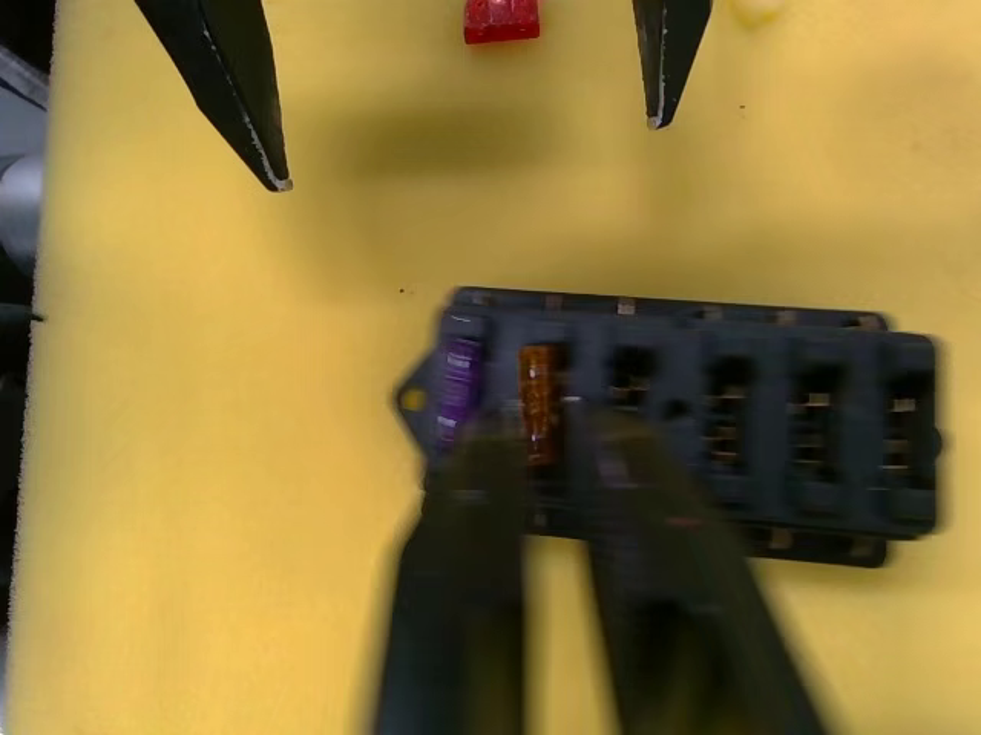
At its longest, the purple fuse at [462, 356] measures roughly 18 mm.
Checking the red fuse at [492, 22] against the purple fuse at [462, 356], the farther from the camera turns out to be the red fuse.
